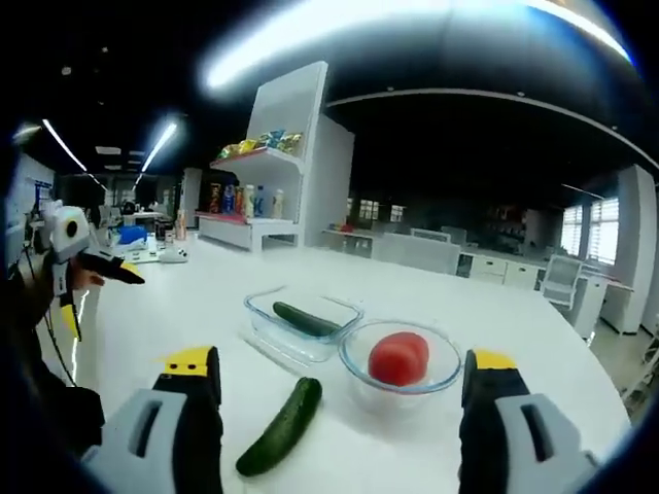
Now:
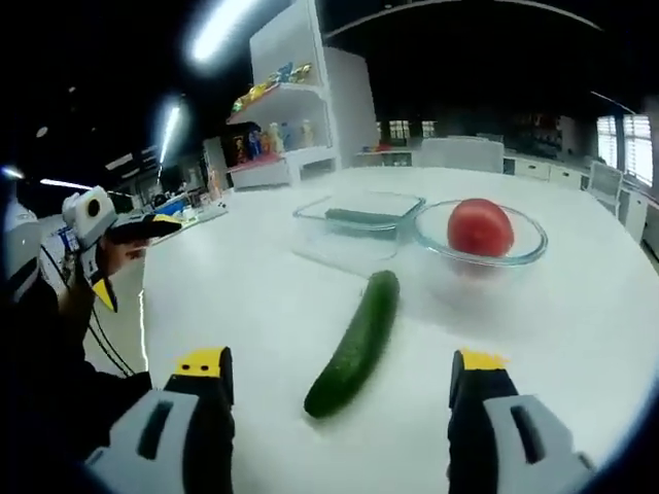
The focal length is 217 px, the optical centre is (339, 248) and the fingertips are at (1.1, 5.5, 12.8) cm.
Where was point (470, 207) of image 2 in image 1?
[392, 344]
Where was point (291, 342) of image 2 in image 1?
[230, 415]
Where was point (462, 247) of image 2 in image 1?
[379, 376]
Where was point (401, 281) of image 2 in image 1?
[325, 387]
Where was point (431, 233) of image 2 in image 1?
[356, 359]
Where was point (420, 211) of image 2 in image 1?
[354, 329]
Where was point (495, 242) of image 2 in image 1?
[409, 375]
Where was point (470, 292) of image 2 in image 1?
[384, 404]
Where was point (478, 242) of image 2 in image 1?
[392, 374]
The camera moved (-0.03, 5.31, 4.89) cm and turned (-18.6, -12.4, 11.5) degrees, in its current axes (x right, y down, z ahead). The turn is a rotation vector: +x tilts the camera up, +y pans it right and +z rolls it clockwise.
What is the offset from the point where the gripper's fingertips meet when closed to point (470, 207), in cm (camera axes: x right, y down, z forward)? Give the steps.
Same point in image 1: (392, 344)
Lens distortion: too large to triangulate
Estimated depth ≈ 17.2 cm
Right of the camera ≈ 12.0 cm
Down from the camera ≈ -3.8 cm
From the fingertips = (right, down, depth) - fingertips = (12.0, -3.8, 17.2) - (1.1, 5.5, 12.8) = (10.9, -9.3, 4.4) cm
Between the fingers? no
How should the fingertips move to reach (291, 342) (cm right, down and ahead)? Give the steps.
Same point in image 1: (230, 415)
Lens distortion: too large to triangulate
Estimated depth ≈ 19.2 cm
Right of the camera ≈ -4.6 cm
Down from the camera ≈ 9.1 cm
From the fingertips = (right, down, depth) - fingertips = (-4.6, 9.1, 19.2) - (1.1, 5.5, 12.8) = (-5.7, 3.6, 6.4) cm
Between the fingers? no
